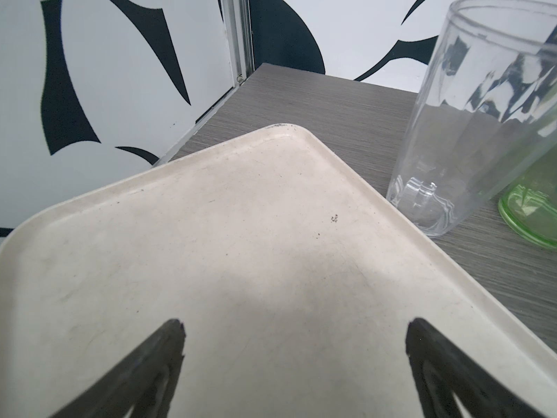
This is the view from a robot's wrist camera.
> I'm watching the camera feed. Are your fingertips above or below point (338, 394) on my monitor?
The fingertips appear above point (338, 394) in the frame.
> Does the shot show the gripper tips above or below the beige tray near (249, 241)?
In the shot, the gripper tips are below the beige tray near (249, 241).
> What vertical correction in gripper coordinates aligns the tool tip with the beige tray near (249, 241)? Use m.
You'd move 0.023 meters down.
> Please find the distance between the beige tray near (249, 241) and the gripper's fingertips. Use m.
Around 0.099 meters to the beige tray near (249, 241).
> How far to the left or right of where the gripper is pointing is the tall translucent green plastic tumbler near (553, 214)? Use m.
About 0.205 meters right.
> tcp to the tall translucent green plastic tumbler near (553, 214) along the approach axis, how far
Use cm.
9.6 centimeters or so.
